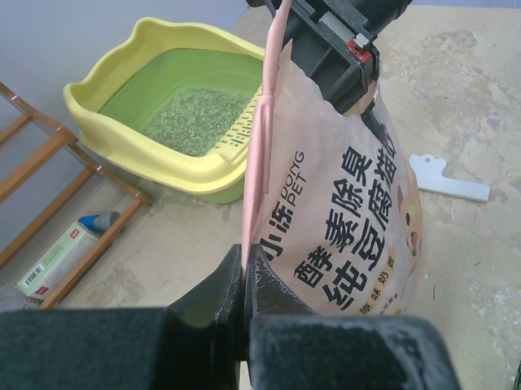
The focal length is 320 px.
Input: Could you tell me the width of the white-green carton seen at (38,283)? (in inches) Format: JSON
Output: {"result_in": 1.7}
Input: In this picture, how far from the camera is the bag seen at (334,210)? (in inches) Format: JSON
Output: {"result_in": 7.5}
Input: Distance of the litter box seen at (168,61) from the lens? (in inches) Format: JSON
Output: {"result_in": 24.9}
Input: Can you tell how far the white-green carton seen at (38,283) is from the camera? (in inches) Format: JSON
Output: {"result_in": 17.0}
